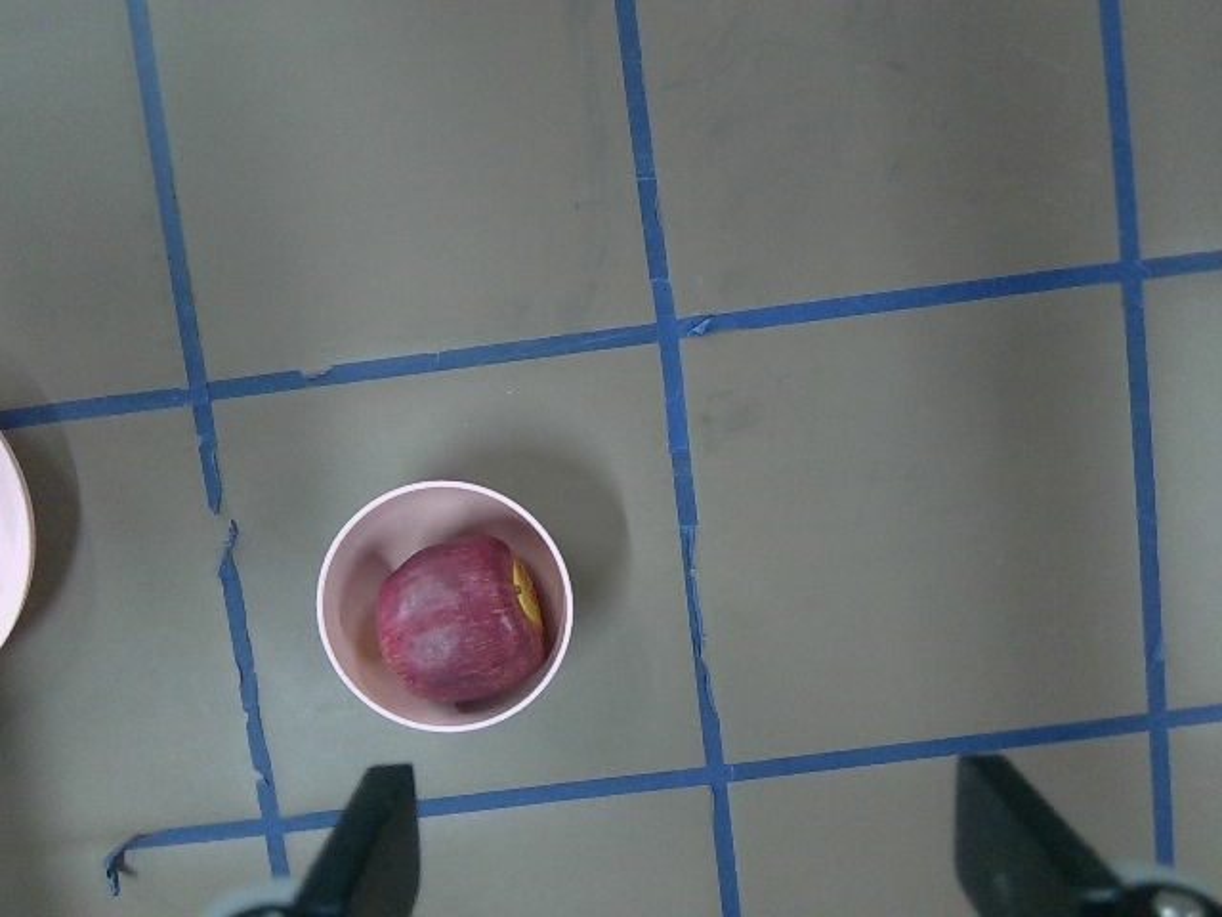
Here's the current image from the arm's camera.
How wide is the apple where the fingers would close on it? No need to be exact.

75 millimetres

